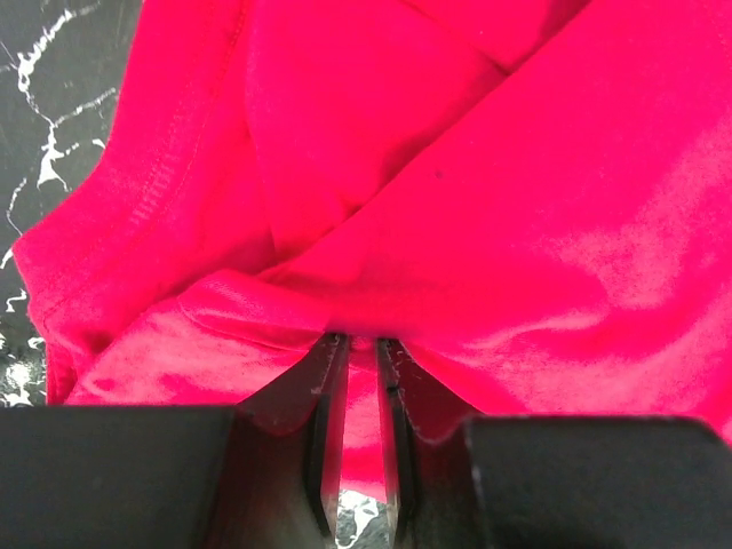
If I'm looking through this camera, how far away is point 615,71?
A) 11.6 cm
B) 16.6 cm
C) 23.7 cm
A
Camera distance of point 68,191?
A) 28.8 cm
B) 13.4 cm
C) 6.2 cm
B
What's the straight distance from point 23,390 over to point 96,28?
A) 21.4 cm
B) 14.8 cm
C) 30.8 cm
B
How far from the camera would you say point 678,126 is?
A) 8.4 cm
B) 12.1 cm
B
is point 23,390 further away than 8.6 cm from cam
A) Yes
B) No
A
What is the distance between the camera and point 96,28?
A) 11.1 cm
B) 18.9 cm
A
